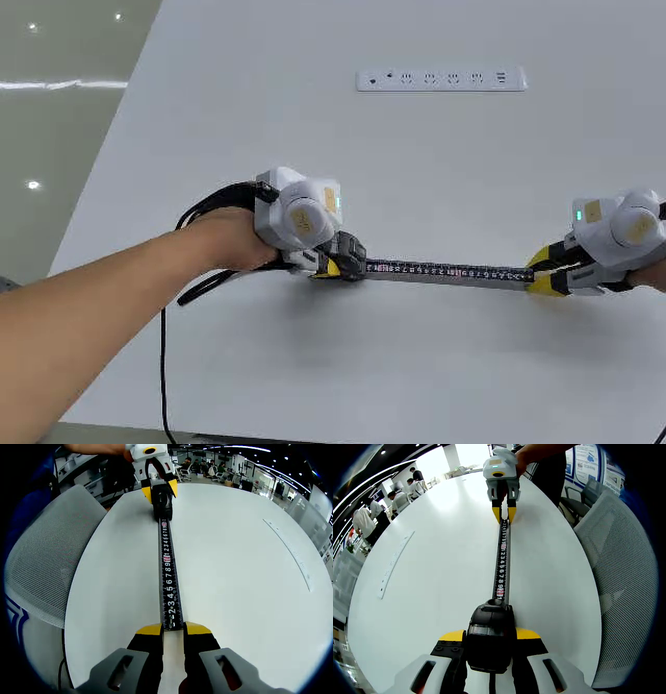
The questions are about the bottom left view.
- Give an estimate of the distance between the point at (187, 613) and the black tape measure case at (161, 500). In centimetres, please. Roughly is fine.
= 23
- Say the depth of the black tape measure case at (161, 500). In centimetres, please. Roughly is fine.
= 21
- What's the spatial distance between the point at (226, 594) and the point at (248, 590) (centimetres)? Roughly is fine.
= 4
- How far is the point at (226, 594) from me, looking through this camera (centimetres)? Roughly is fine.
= 14
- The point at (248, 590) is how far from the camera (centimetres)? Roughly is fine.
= 14
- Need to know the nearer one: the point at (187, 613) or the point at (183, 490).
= point at (187, 613)
